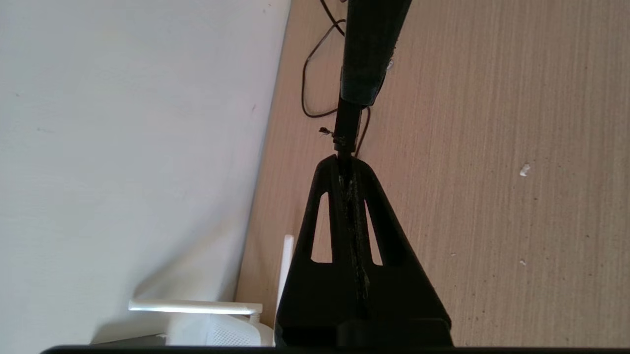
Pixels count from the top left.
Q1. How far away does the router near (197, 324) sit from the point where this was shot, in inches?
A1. Around 17.8 in.

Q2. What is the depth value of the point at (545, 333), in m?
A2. Around 0.252 m.

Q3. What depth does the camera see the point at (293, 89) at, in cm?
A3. Around 50.3 cm.

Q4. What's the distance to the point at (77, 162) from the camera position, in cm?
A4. Around 35.3 cm.

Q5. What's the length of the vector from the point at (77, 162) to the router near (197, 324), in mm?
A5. Around 266 mm.

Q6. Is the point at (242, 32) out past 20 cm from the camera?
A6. Yes.

